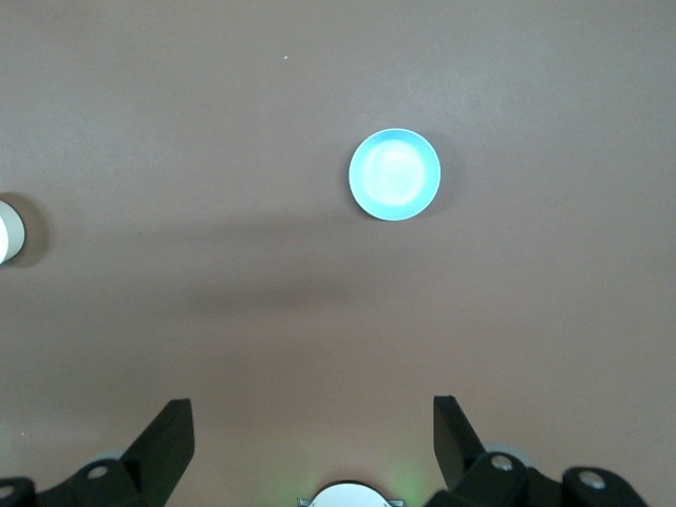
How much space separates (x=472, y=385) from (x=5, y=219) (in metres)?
0.74

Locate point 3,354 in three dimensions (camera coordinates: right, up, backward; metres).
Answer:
(-0.578, -0.170, -0.694)

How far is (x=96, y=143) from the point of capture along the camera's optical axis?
599 millimetres

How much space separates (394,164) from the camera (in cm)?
56.4

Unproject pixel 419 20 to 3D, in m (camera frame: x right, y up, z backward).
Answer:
(0.103, 0.305, -0.527)

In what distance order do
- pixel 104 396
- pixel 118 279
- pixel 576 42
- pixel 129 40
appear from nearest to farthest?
pixel 576 42, pixel 129 40, pixel 118 279, pixel 104 396

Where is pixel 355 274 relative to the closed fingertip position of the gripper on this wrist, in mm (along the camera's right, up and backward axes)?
(33, 31, -449)

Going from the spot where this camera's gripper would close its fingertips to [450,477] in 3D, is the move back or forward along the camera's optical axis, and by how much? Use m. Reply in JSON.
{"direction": "back", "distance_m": 0.040}

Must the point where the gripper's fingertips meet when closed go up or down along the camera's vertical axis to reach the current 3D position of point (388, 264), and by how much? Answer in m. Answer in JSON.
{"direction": "up", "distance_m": 0.046}

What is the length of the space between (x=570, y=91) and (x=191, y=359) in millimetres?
683

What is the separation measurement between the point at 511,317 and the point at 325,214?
31.5cm

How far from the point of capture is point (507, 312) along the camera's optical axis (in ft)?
1.99

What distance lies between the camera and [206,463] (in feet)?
2.34

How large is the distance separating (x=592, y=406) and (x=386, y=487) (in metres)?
0.36

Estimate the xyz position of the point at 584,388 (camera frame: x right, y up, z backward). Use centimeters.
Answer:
(37.5, -20.4, -62.2)

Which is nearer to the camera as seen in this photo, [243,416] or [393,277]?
[393,277]

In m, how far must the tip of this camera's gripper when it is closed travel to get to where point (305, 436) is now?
0.58

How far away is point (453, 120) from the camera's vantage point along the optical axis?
55.2 centimetres

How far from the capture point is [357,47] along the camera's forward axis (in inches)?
21.29

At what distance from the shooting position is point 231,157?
588 millimetres

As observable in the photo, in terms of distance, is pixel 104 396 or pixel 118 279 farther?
pixel 104 396

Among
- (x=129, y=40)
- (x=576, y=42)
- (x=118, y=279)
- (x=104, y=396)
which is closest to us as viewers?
(x=576, y=42)

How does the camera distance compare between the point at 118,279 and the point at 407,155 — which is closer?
the point at 407,155

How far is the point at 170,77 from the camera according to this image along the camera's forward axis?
0.57 metres

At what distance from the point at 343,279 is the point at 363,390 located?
0.19 meters

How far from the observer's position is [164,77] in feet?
1.87

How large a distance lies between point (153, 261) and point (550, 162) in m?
0.60
